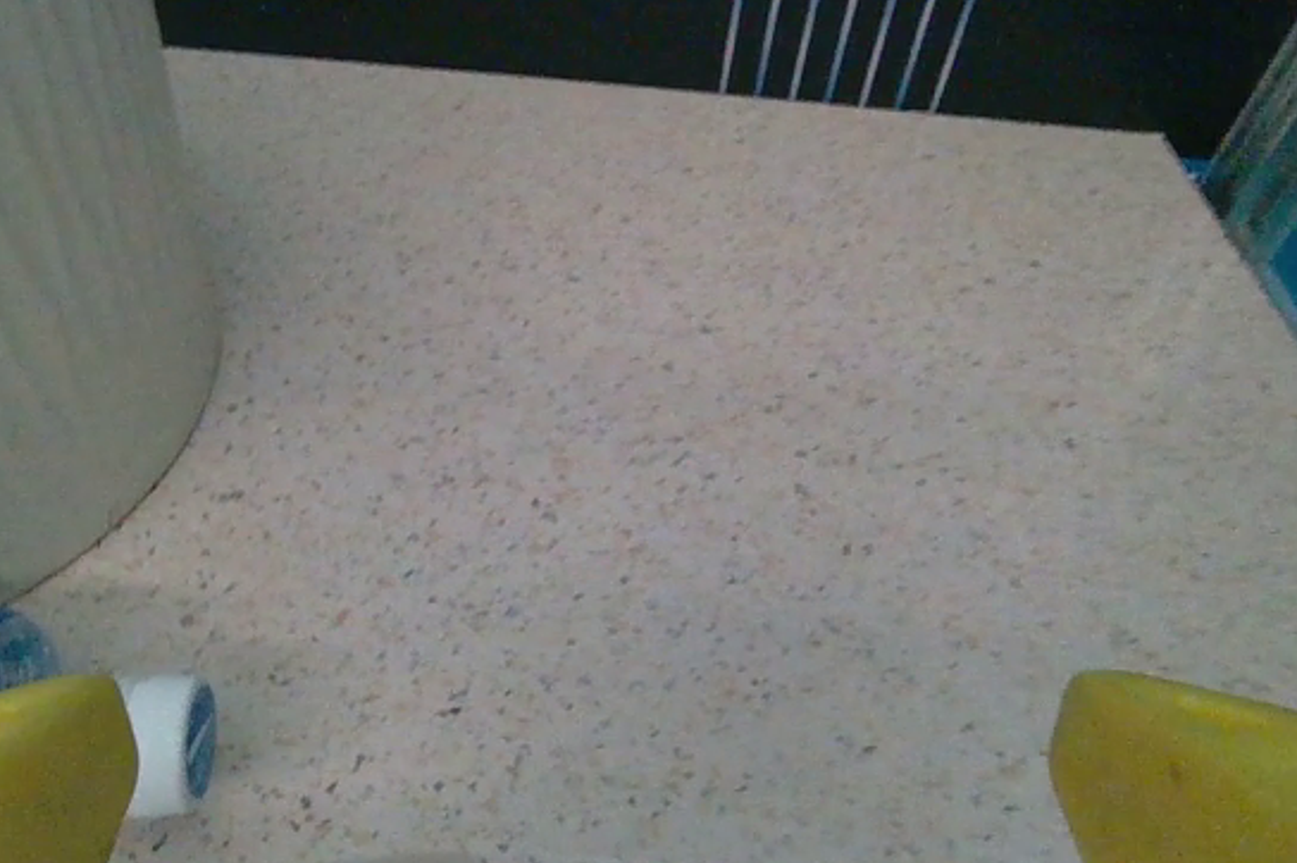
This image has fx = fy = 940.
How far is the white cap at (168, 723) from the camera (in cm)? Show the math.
Actual size: about 3.0 cm
Edges: (165, 674), (175, 815)
Apparent size = sqrt((175 - 165)^2 + (815 - 674)^2) = 141 px
Depth = focal length * actual size / apparent size = 940 * 3.0 / 141 = 20.0 cm
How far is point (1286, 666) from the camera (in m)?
0.273
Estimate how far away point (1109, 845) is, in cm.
8.5
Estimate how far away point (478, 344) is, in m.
0.350
